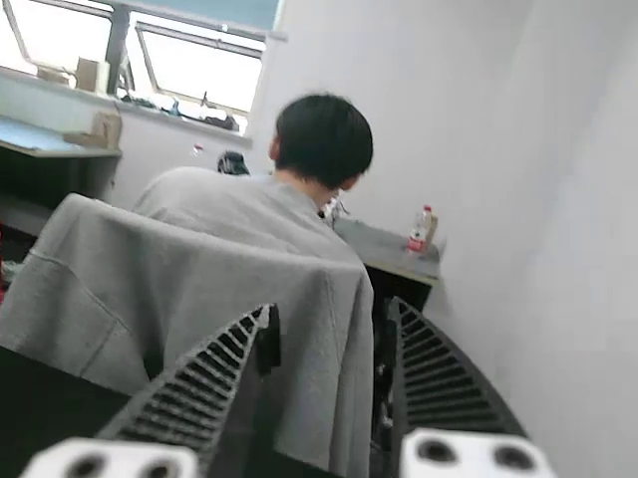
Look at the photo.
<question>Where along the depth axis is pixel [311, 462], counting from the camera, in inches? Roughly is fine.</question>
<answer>26 in.</answer>
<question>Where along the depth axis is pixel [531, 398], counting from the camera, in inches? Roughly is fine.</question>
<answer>49 in.</answer>
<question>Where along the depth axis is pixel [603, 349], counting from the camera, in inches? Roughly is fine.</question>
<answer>40 in.</answer>
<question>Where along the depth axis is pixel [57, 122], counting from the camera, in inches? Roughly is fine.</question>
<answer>105 in.</answer>
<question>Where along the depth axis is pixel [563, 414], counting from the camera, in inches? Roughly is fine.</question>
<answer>42 in.</answer>
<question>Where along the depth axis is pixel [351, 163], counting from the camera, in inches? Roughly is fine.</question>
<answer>32 in.</answer>
